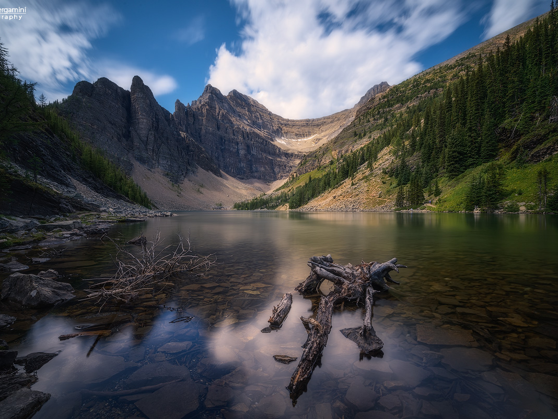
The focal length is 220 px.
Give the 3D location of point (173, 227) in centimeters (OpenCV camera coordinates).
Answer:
(-1902, 330, 3923)

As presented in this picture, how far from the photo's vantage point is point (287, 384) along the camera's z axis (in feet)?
14.9

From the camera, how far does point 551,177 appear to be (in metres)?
48.0

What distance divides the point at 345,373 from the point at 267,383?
168 cm

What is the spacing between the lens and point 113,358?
5184 mm

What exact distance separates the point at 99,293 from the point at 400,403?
920 centimetres

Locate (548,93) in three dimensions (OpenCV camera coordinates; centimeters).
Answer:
(6998, -3017, 6071)

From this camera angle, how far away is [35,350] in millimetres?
5332

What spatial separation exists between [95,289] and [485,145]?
95936mm

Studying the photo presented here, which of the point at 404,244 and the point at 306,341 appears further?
the point at 404,244

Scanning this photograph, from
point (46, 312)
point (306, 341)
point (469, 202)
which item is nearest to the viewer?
point (306, 341)

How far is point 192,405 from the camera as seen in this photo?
3.95 meters

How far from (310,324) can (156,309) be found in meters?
5.52

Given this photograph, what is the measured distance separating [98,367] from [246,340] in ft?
11.1

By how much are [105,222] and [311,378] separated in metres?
44.9

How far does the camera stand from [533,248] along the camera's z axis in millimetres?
17438

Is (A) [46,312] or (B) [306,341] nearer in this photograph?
(B) [306,341]

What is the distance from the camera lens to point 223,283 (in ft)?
35.7

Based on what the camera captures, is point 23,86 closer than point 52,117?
Yes

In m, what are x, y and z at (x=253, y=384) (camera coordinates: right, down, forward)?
(-0.53, 3.54, 4.50)

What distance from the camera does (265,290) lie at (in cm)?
1026

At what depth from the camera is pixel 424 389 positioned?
14.2 feet

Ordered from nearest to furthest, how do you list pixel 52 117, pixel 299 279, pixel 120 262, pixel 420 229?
1. pixel 120 262
2. pixel 299 279
3. pixel 420 229
4. pixel 52 117
